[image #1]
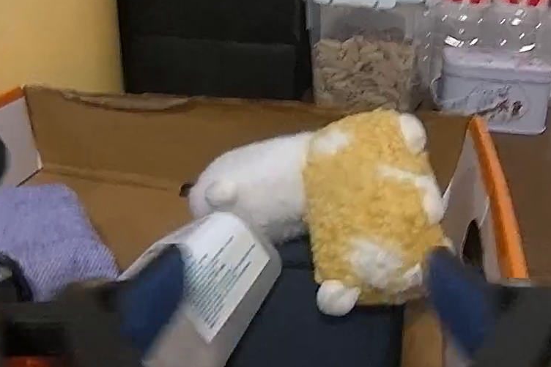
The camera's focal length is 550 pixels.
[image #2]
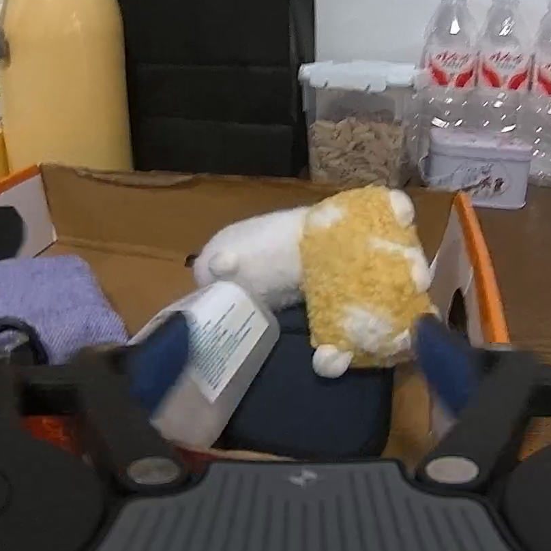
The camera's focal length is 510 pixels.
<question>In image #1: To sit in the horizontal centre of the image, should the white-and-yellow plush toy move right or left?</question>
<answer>Left</answer>
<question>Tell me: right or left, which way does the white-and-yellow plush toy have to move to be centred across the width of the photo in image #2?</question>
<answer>Left</answer>
